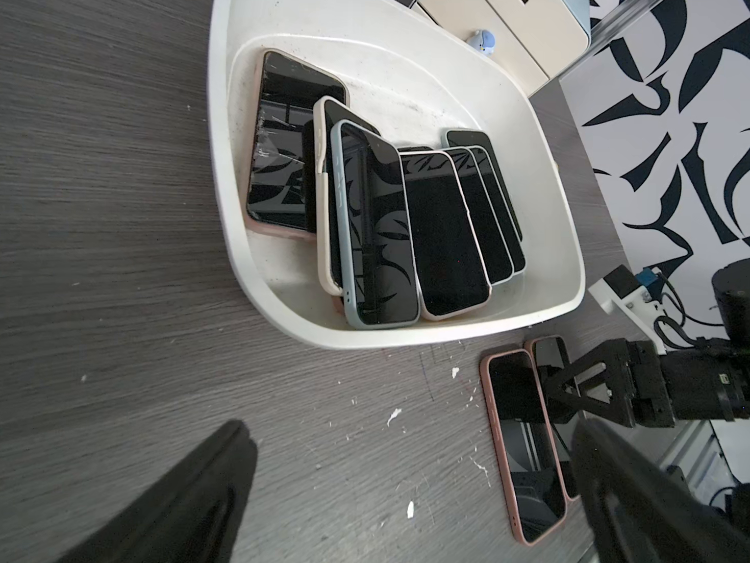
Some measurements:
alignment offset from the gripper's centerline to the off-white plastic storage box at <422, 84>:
Right 0.8 in, then up 2.6 in
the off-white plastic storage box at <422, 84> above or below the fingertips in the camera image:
Above
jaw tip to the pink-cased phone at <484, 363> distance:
10.0 in
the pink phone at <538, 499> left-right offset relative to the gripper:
Right 4.8 in
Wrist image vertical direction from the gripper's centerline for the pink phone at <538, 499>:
Down
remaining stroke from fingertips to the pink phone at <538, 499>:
4.8 in
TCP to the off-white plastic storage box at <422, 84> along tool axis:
15.1 in
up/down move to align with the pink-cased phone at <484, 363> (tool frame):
Down 6.1 in
